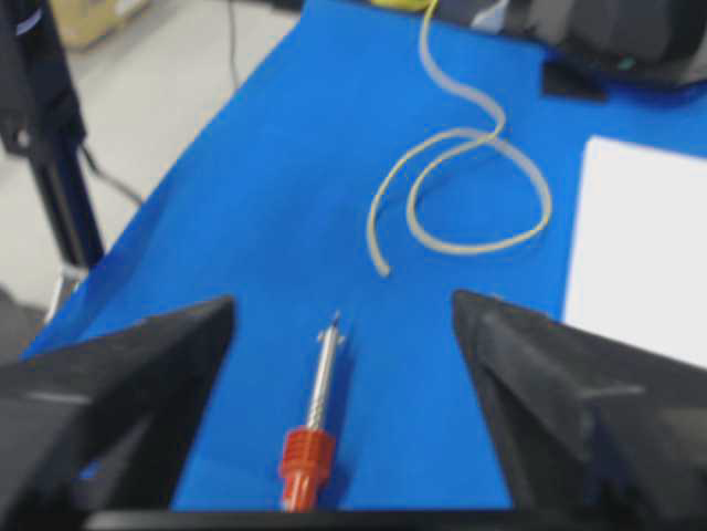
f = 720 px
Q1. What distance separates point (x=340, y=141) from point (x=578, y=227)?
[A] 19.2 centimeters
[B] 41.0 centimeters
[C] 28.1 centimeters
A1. A

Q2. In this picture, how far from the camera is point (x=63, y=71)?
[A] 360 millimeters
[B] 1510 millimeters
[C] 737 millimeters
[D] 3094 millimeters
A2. A

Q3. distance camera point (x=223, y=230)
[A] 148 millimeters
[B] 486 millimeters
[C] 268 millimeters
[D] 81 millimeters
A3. B

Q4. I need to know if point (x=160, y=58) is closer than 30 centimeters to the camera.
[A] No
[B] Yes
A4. A

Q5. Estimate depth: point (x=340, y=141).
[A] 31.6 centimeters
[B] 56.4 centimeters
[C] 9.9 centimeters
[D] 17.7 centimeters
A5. B

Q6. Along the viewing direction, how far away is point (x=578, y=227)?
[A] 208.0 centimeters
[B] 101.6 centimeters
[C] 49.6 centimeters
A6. C

